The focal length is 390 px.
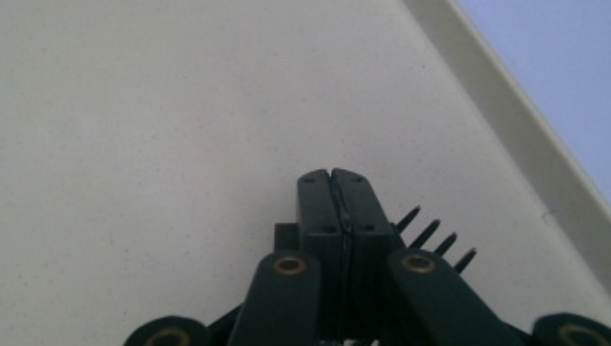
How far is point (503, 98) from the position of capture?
0.128m

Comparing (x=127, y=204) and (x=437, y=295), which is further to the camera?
(x=127, y=204)

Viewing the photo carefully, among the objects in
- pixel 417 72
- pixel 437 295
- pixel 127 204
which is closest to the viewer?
pixel 437 295

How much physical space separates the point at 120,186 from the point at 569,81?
0.160 m

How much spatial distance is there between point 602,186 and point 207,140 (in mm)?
130

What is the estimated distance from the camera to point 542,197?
4.84 inches

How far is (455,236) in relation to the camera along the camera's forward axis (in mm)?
117

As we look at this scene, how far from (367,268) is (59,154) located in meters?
0.102

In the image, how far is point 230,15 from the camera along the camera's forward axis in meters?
0.141

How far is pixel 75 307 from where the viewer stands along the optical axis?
4.07 inches

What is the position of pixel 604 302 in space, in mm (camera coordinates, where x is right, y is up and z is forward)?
(87, -38, 113)

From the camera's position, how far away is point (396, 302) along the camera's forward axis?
65mm

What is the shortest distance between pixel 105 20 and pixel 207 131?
0.058 meters

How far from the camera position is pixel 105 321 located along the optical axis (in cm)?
10.3

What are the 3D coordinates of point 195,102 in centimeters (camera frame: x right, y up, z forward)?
(-3.7, 2.3, 12.8)

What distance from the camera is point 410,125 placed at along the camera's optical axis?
5.15 inches

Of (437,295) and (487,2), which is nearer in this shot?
(437,295)
